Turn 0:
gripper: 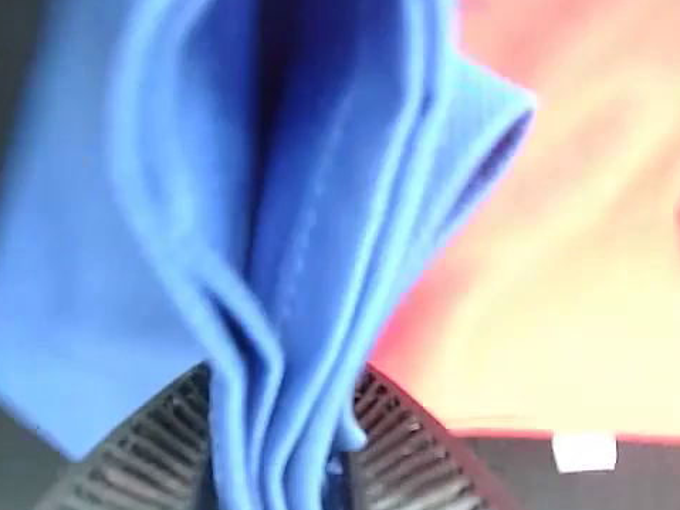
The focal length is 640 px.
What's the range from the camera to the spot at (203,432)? The z-distance from the camera to the spot at (203,432) is 9.8 centimetres.
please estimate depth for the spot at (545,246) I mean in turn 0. The spot at (545,246) appears at a camera distance of 16.2 centimetres.
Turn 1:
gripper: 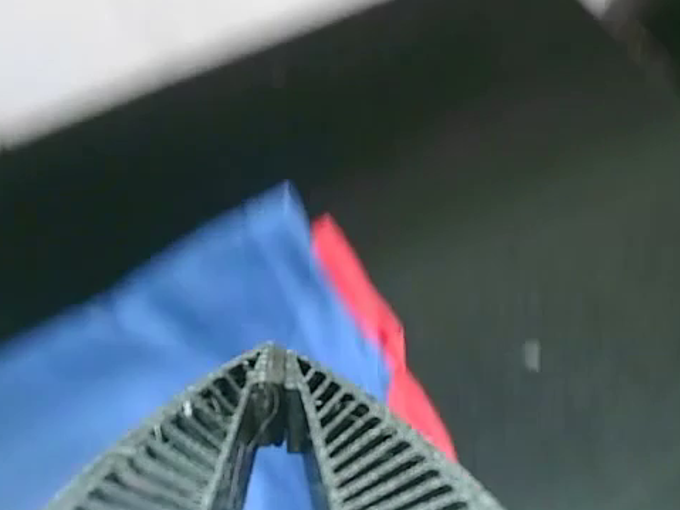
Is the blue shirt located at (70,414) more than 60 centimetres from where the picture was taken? No
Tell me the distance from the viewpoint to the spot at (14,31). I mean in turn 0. From the look of it, the spot at (14,31) is 20.8 centimetres from the camera.
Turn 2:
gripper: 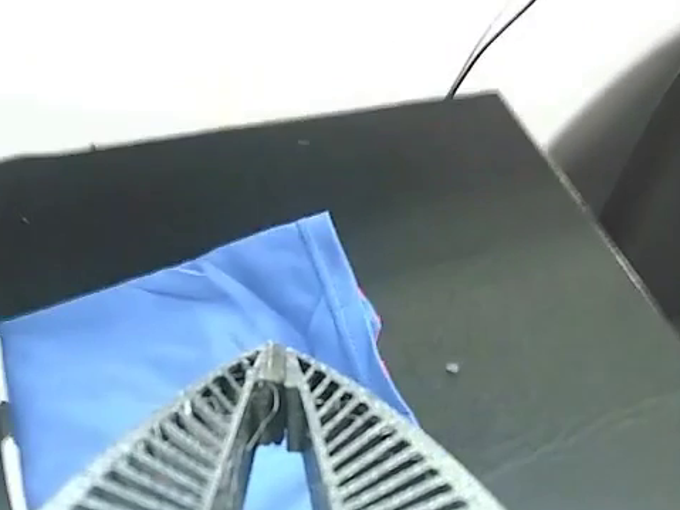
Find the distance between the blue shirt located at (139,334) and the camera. Along the camera's viewing axis, the blue shirt located at (139,334) is 32.6 centimetres out.
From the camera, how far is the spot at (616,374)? Seen from the camera, the spot at (616,374) lies at a depth of 45.2 centimetres.
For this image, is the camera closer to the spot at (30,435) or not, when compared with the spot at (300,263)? Yes
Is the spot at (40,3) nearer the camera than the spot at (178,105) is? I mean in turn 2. Yes
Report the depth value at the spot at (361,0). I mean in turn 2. The z-distance from the camera to the spot at (361,0) is 48.1 centimetres.
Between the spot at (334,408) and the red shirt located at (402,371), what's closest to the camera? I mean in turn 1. From the camera's viewpoint, the closer of the spot at (334,408) and the red shirt located at (402,371) is the spot at (334,408).
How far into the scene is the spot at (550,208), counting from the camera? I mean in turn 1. The distance from the camera to the spot at (550,208) comes out to 34.1 centimetres.
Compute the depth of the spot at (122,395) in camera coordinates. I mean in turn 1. The depth at the spot at (122,395) is 28.5 centimetres.
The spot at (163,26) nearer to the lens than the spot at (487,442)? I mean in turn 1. No
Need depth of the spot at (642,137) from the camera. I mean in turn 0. The estimated depth of the spot at (642,137) from the camera is 16.0 centimetres.
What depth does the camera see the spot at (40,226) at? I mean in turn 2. Seen from the camera, the spot at (40,226) lies at a depth of 41.9 centimetres.
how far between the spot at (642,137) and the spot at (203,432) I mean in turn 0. Straight-line distance, the spot at (642,137) to the spot at (203,432): 12.5 centimetres.
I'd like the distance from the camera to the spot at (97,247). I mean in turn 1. Looking through the camera, the spot at (97,247) is about 32.1 centimetres away.
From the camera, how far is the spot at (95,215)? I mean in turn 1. The spot at (95,215) has a depth from the camera of 33.1 centimetres.
